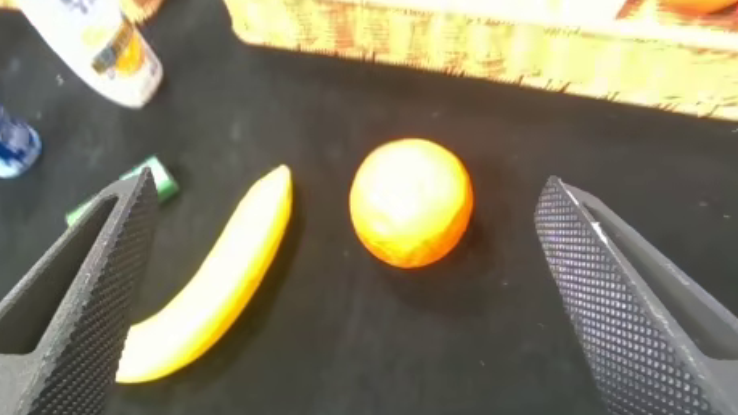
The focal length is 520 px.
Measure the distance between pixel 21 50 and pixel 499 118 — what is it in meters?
0.435

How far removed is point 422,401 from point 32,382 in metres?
0.254

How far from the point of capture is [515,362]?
300mm

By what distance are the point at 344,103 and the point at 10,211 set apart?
283 mm

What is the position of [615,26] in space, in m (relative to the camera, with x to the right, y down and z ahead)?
(0.139, -0.103, 0.317)

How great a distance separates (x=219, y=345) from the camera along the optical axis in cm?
32.6

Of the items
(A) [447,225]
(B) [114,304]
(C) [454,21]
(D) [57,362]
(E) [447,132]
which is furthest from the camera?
(E) [447,132]

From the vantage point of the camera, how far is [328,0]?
14.20 inches

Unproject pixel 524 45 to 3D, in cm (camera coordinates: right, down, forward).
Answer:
(9.8, -10.3, 34.8)

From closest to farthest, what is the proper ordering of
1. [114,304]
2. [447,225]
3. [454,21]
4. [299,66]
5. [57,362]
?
[57,362] → [114,304] → [447,225] → [454,21] → [299,66]

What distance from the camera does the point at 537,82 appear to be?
37.5 centimetres

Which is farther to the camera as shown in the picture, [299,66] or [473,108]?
[299,66]

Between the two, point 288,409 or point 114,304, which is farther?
point 288,409

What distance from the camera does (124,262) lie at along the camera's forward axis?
101 millimetres

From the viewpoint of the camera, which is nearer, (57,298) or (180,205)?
(57,298)

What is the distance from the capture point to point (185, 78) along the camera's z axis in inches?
16.65

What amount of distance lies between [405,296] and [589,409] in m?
0.113

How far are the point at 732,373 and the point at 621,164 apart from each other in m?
0.289

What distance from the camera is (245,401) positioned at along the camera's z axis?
0.308 meters

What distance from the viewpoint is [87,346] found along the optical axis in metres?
0.083

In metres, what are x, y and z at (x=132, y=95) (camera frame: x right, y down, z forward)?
(-0.191, -0.091, 0.404)

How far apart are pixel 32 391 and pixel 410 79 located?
14.02 inches

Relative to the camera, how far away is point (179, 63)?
430 millimetres
